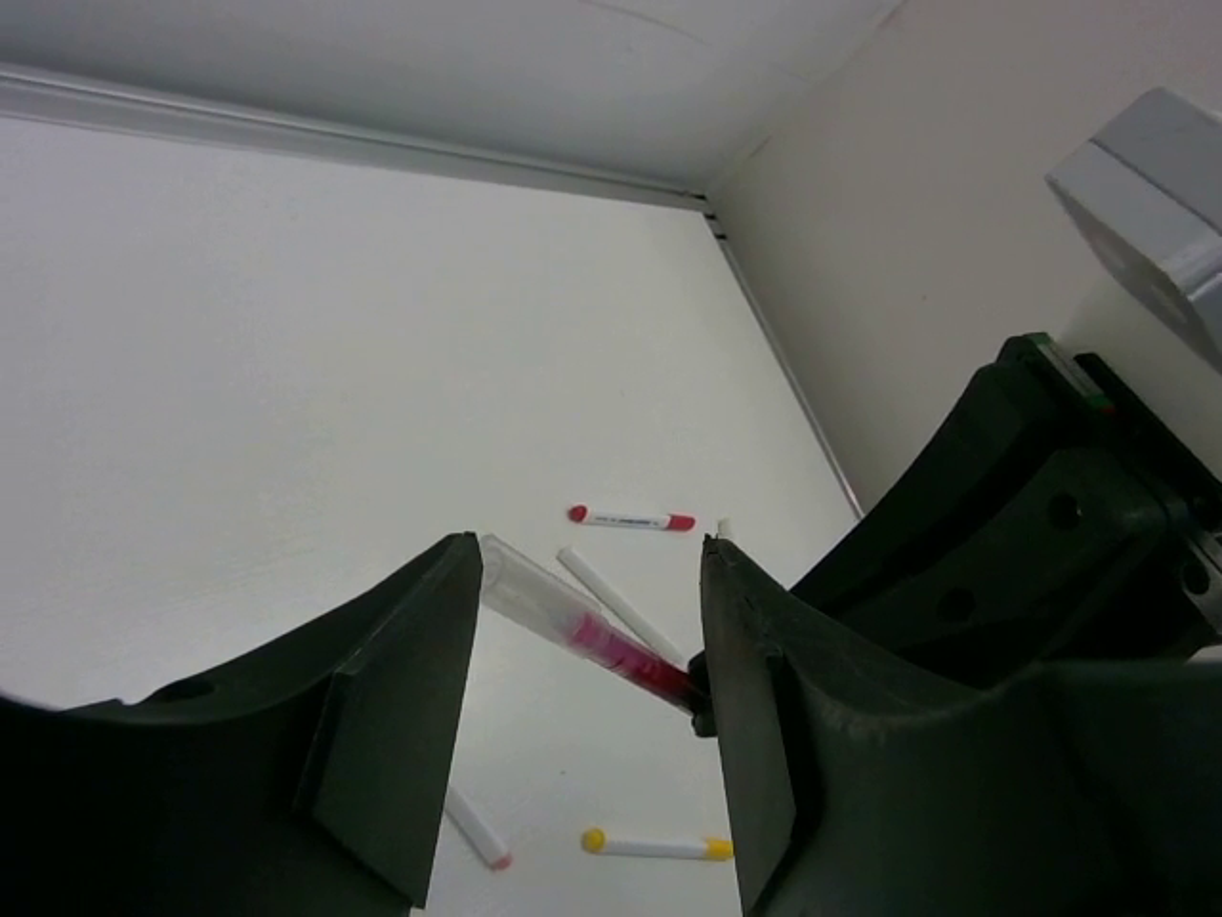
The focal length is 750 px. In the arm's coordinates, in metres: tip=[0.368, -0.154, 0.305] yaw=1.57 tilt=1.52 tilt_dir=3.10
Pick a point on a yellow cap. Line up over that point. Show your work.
Yellow cap: pixel (592, 841)
Spot straight below the gripper: (218, 807)
Gap right in the picture ≈ 0.211 m
Gap up in the picture ≈ 0.005 m (as if seen from straight overhead; perspective puts the point's pixel below the landing spot)
Picture right, in the arm's axes = (cos(yaw), sin(yaw)) = (cos(1.57), sin(1.57)) = (0.001, 1.000)
Picture up, in the arm's axes = (-sin(yaw), cos(yaw)) = (-1.000, 0.001)
Move = gap right * picture right + gap up * picture up = 0.211 * (0.001, 1.000) + 0.005 * (-1.000, 0.001) = (-0.005, 0.211) m
Target = tip + move = (0.368, -0.154) + (-0.005, 0.211) = (0.363, 0.057) m
Distance to move = sqrt((-0.005)^2 + 0.211^2) = 0.211 m
Lined up to begin with (within 0.02 m)? 0.211 >= 0.02, so no
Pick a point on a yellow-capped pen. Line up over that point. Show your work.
Yellow-capped pen: pixel (711, 849)
Spot straight below the gripper: (218, 807)
Gap right in the picture ≈ 0.310 m
Gap up in the picture ≈ 0.009 m (as if seen from straight overhead; perspective puts the point's pixel below the landing spot)
Picture right, in the arm's axes = (cos(yaw), sin(yaw)) = (cos(1.57), sin(1.57)) = (0.001, 1.000)
Picture up, in the arm's axes = (-sin(yaw), cos(yaw)) = (-1.000, 0.001)
Move = gap right * picture right + gap up * picture up = 0.310 * (0.001, 1.000) + 0.009 * (-1.000, 0.001) = (-0.009, 0.310) m
Target = tip + move = (0.368, -0.154) + (-0.009, 0.310) = (0.359, 0.156) m
Distance to move = sqrt((-0.009)^2 + 0.310^2) = 0.310 m
Lined up to begin with (within 0.02 m)? 0.310 >= 0.02, so no
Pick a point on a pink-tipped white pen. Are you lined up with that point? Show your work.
Pink-tipped white pen: pixel (587, 516)
Spot straight below the gripper: (218, 807)
Gap right in the picture ≈ 0.194 m
Gap up in the picture ≈ 0.221 m
Picture right, in the arm's axes = (cos(yaw), sin(yaw)) = (cos(1.57), sin(1.57)) = (0.001, 1.000)
Picture up, in the arm's axes = (-sin(yaw), cos(yaw)) = (-1.000, 0.001)
Move = gap right * picture right + gap up * picture up = 0.194 * (0.001, 1.000) + 0.221 * (-1.000, 0.001) = (-0.221, 0.194) m
Target = tip + move = (0.368, -0.154) + (-0.221, 0.194) = (0.147, 0.040) m
Distance to move = sqrt((-0.221)^2 + 0.194^2) = 0.294 m
Lined up (within 0.02 m)? 0.294 >= 0.02, so no
